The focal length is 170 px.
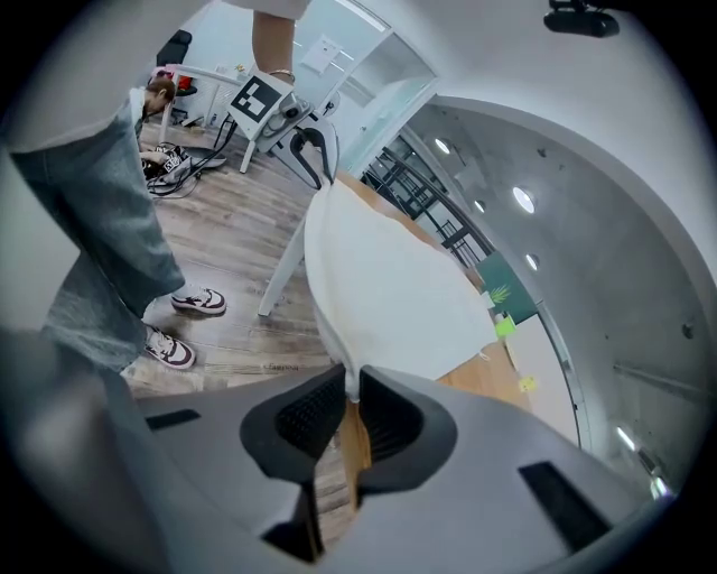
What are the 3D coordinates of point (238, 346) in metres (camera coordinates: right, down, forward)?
(-0.540, 0.290, 0.651)

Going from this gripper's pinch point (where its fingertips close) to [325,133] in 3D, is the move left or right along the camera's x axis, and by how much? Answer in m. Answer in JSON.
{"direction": "left", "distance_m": 0.039}

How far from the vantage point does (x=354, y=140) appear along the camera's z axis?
269.9 cm

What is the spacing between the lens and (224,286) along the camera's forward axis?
737mm

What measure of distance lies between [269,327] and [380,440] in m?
0.868

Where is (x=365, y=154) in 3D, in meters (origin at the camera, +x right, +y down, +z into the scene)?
(0.147, -2.032, 2.264)

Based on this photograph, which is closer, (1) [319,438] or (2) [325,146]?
(1) [319,438]

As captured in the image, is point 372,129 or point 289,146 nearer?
point 289,146

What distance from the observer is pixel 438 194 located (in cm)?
136.8

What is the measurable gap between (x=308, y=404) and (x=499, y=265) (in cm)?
118.6

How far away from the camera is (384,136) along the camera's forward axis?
2.045 m

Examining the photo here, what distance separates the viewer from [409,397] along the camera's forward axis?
0.212 feet

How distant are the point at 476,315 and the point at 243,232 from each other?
1.270m

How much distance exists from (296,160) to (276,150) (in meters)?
0.037

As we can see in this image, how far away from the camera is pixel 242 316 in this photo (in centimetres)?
73.2

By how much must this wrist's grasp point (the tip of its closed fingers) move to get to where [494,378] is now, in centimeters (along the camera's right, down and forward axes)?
(32.1, 16.2, 18.2)

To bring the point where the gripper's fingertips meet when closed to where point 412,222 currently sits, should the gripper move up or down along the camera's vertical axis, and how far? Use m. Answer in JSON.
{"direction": "up", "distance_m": 0.266}

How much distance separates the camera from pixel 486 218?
191.21 inches

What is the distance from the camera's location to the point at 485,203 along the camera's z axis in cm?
467.9

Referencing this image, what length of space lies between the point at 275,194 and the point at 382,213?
1.449 metres

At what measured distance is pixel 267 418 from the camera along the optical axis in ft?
0.153

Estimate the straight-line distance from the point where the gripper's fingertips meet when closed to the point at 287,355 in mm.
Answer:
817

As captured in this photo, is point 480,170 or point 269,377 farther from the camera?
point 480,170

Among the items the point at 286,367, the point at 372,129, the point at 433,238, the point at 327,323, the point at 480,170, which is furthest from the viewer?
the point at 480,170

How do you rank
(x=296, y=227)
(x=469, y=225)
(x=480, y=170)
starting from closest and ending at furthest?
(x=469, y=225)
(x=296, y=227)
(x=480, y=170)

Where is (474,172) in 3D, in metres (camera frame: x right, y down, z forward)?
(3.646, -3.444, 4.009)

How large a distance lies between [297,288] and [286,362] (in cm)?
45.4
